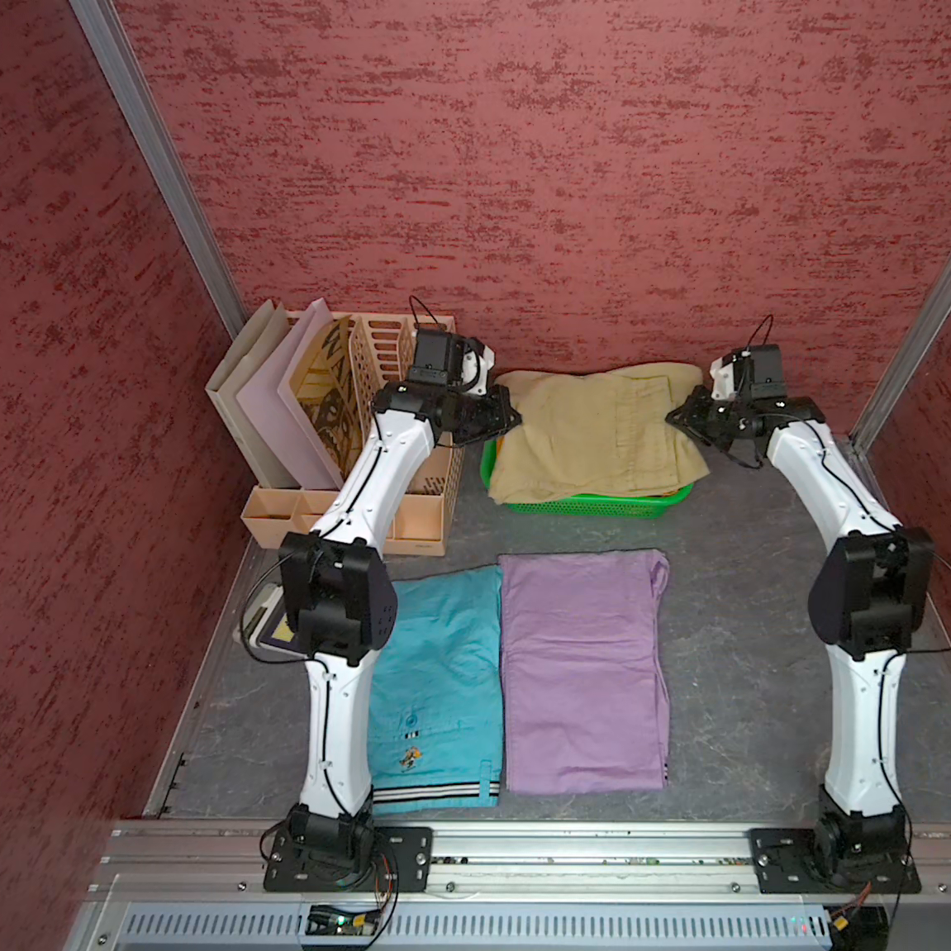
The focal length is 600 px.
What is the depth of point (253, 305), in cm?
102.7
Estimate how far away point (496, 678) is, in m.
0.893
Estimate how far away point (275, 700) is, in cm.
89.0
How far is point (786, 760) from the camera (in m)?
0.840
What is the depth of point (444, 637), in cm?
92.5
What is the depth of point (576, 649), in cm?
92.4
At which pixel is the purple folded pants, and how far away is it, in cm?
(587, 664), 91.2 cm
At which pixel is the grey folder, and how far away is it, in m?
(223, 390), 0.868 m
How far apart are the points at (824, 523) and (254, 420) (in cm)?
80.0
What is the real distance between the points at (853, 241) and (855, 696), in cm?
70.6
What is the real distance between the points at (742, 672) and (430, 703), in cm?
47.4
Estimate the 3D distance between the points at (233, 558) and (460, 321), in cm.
57.9
